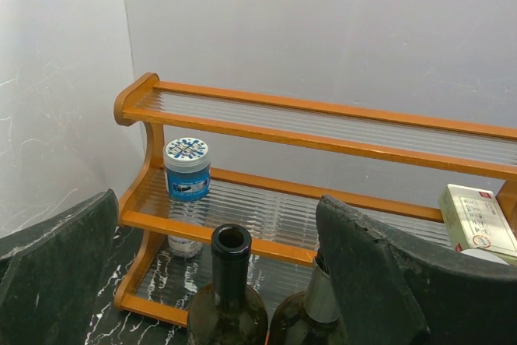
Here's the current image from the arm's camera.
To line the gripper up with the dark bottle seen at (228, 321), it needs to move 10 millimetres right.
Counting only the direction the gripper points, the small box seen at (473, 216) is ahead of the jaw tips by 124 millimetres.
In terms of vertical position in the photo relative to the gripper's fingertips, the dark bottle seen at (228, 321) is further down.
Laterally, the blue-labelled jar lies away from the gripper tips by 43 millimetres left.
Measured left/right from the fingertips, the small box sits 311 millimetres right.
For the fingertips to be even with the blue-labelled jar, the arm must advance 216 millimetres.
